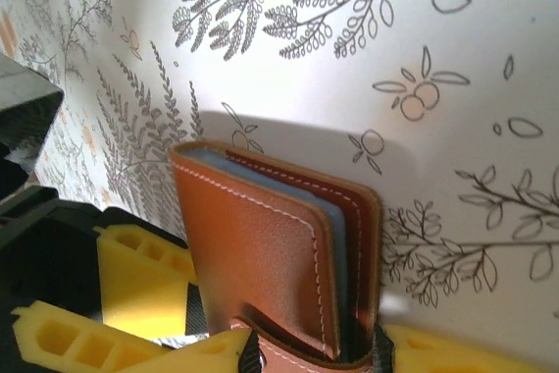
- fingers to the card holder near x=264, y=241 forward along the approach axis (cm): 1.4
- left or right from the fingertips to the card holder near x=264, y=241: left
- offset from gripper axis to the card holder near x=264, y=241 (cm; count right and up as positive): -1.3, 2.0
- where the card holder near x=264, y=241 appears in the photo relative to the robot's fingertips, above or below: above
